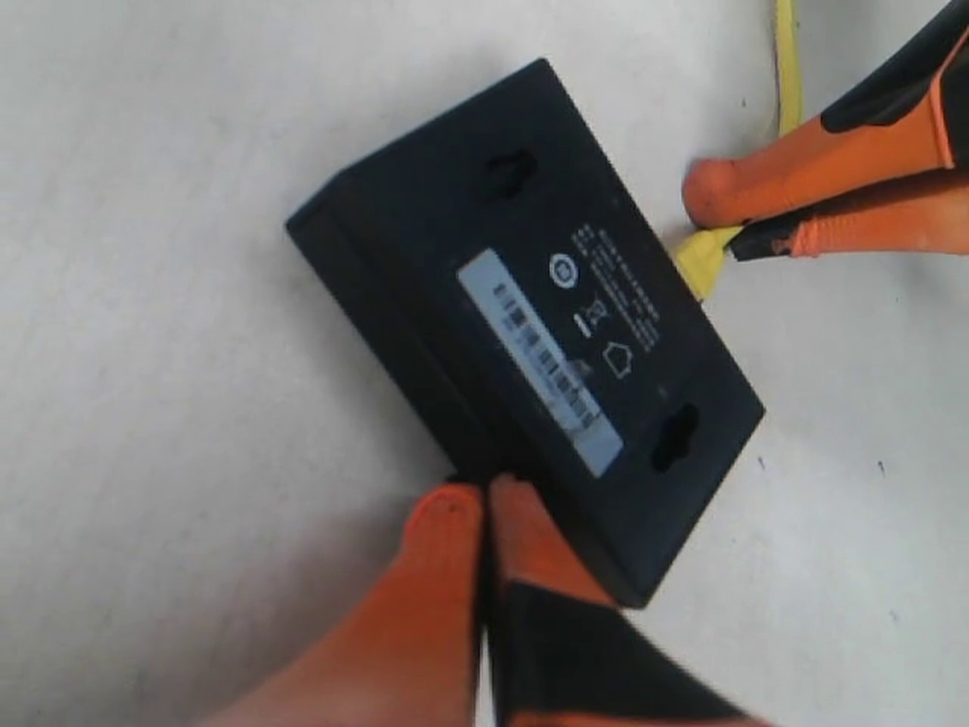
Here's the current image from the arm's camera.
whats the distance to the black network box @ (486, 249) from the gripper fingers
45 mm.
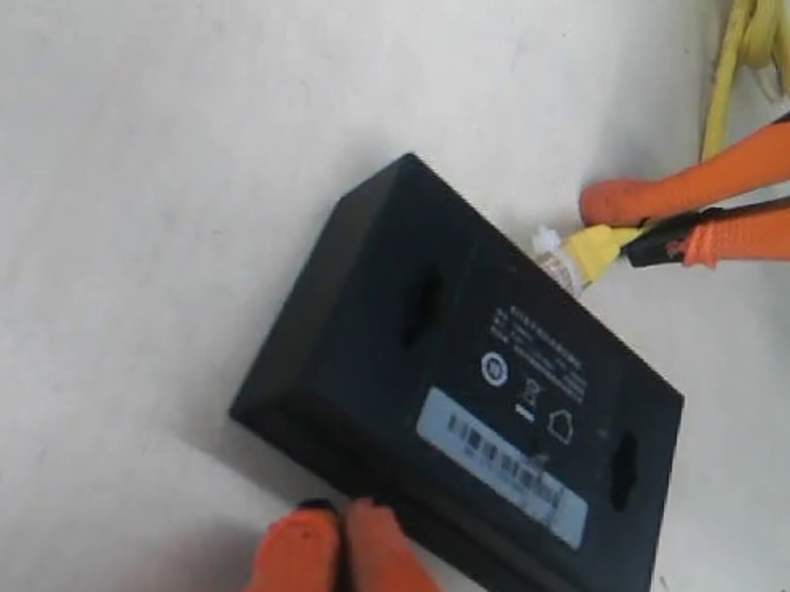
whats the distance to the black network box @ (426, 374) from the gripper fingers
31 mm.
